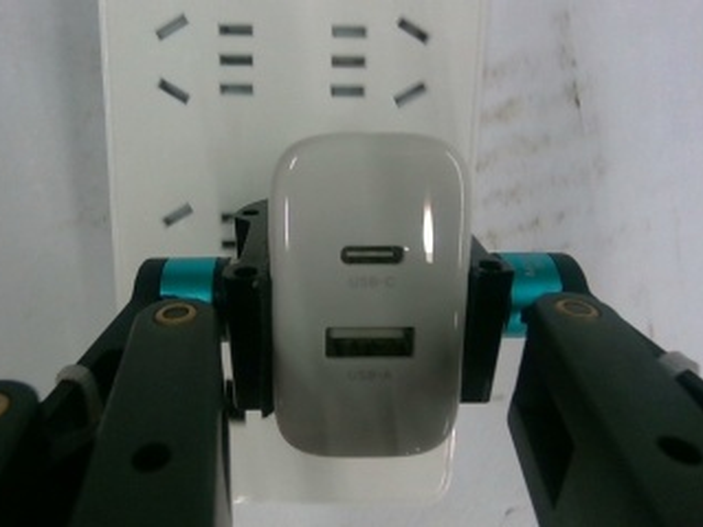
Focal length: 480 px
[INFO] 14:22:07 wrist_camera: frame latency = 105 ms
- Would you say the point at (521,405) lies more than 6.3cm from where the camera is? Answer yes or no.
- yes
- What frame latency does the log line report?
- The log reports a frame latency of 105 ms.
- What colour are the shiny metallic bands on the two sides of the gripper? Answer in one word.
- Teal
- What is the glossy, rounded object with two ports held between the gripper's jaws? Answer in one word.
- Charger
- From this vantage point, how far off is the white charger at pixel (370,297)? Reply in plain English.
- The white charger at pixel (370,297) sits about 8.5cm away.
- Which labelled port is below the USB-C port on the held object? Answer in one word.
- USB-A
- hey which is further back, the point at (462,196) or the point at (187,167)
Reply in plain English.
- The point at (187,167) is farther.
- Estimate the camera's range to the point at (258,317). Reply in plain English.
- Estimated at 8.4cm.
